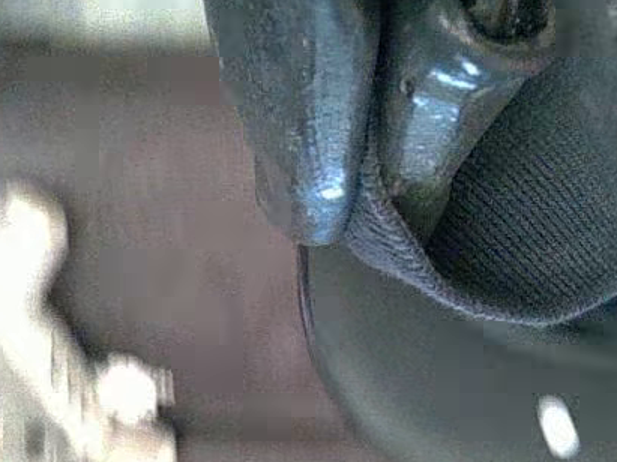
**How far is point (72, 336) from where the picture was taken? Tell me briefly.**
About 74 centimeters.

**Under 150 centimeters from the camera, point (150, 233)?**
yes

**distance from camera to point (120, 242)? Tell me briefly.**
About 70 centimeters.

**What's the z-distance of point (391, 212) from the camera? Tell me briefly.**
7 centimeters or so.

